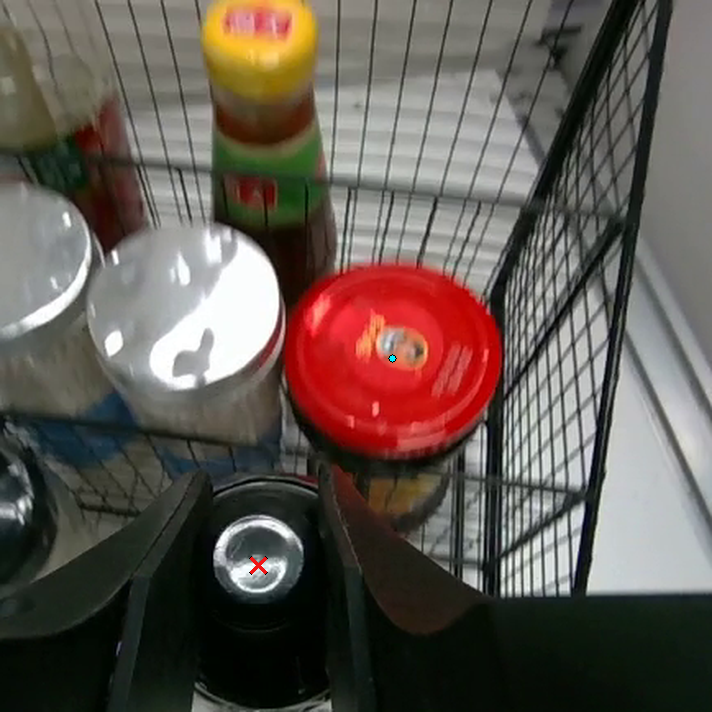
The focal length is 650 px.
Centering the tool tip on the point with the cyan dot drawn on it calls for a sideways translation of 3.5 centimeters to the right.
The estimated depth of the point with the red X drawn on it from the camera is 11.7 centimeters.
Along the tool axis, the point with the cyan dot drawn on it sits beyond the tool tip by 4.8 centimeters.
